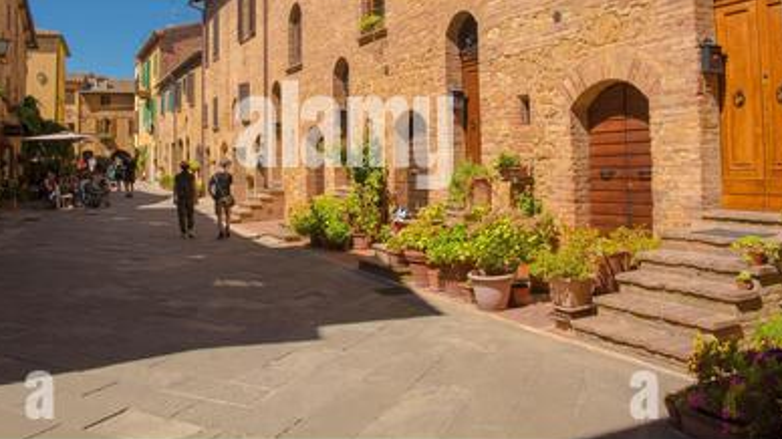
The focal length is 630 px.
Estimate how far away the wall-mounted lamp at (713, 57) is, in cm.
628.5
